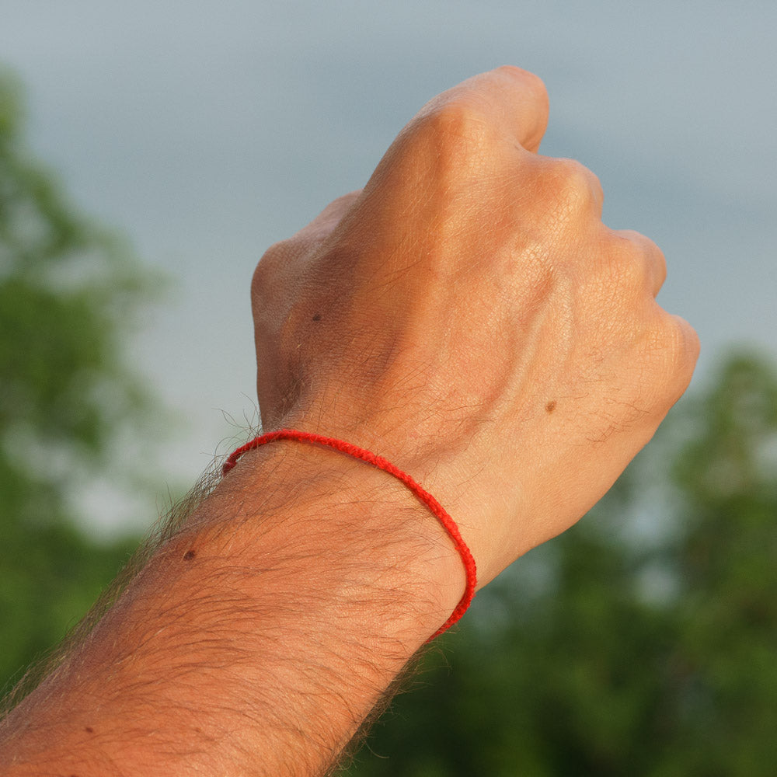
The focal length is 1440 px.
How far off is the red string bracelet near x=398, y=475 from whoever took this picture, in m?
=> 0.323 m
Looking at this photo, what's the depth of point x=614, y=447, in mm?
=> 365 mm
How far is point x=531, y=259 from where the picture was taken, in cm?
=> 35.5 cm
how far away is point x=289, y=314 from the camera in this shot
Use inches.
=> 14.6 in
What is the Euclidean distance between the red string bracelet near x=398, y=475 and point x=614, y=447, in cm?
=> 6.9 cm
